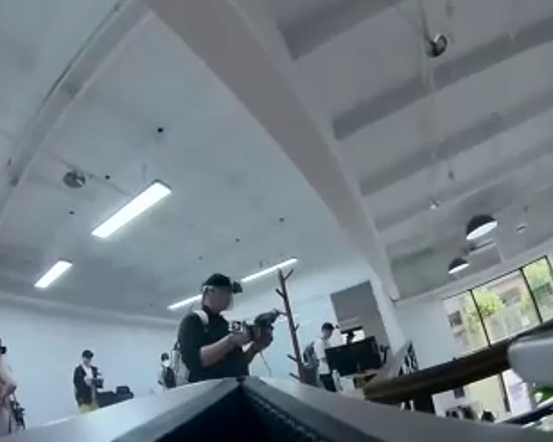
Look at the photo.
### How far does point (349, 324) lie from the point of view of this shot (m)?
5.1 meters, roughly.

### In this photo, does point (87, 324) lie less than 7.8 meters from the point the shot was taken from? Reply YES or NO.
YES

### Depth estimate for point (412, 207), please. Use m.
Its depth is about 5.6 meters.

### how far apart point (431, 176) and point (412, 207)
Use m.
Around 1.0 meters.

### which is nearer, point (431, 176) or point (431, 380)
Closer: point (431, 380)

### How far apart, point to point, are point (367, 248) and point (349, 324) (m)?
I get 2.5 meters.

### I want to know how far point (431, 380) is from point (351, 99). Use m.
Roughly 3.2 meters in a straight line.

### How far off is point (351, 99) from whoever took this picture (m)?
I'd say 3.2 meters.

